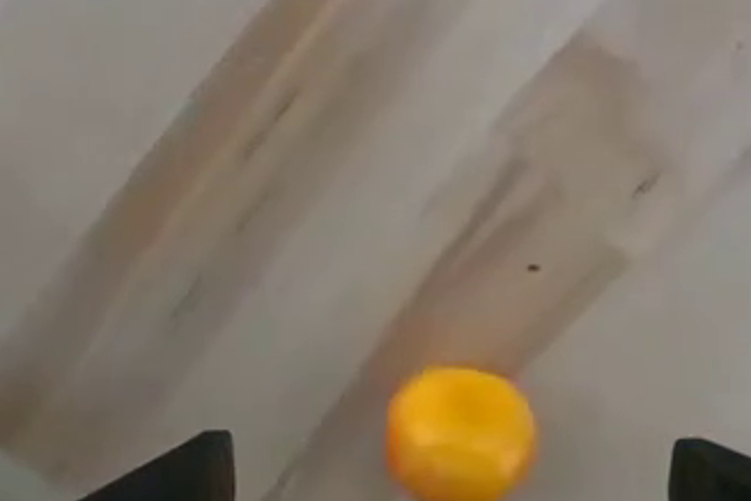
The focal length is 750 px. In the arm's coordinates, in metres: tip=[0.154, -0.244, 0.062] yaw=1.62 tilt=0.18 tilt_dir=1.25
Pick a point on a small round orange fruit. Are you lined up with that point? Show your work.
Small round orange fruit: at (460, 419)
Where the gripper would land: (390, 318)
Gap right in the picture ≈ 0.010 m
Gap up in the picture ≈ -0.014 m
Picture right, in the arm's axes = (cos(yaw), sin(yaw)) = (cos(1.62), sin(1.62)) = (-0.049, 0.999)
Picture up, in the arm's axes = (-sin(yaw), cos(yaw)) = (-0.999, -0.049)
Move = gap right · picture right + gap up · picture up = 0.010 · (-0.049, 0.999) + (-0.014) · (-0.999, -0.049) = (0.013, 0.011) m
Target = tip + move = (0.154, -0.244) + (0.013, 0.011) = (0.167, -0.233) m
Length of the move = √(0.013² + 0.011²) = 0.017 m
Lined up (within 0.02 m)? 0.017 < 0.02, so yes
